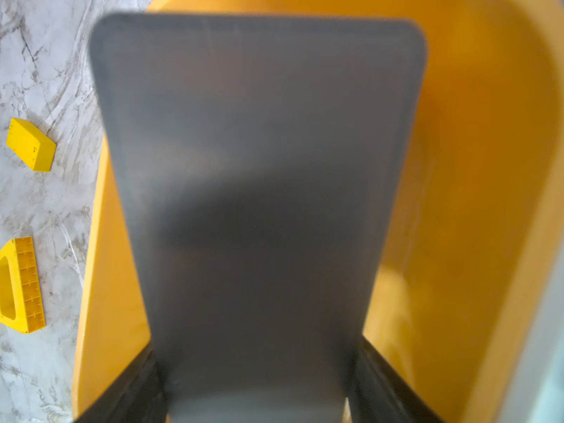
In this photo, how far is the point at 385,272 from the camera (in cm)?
13.7

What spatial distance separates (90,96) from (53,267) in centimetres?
17.5

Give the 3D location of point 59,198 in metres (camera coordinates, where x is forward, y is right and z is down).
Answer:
(0.227, -0.235, -0.013)

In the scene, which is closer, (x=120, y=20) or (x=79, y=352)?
(x=120, y=20)

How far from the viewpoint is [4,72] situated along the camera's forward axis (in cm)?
24.9

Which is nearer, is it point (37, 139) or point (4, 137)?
point (37, 139)

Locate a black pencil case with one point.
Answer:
(255, 183)

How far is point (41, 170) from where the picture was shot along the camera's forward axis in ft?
0.729

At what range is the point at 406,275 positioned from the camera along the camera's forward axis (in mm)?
134

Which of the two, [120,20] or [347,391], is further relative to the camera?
[347,391]

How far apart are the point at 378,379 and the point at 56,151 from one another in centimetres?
32.1

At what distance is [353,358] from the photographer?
3.18 inches

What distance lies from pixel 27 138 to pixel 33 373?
0.260m

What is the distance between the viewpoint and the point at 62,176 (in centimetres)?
22.4

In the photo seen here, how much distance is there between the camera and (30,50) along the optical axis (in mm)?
232

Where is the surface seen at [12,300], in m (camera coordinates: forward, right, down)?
(0.250, -0.318, 0.098)

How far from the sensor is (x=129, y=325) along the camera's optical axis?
13.0 cm

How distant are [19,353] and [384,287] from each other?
0.423 meters
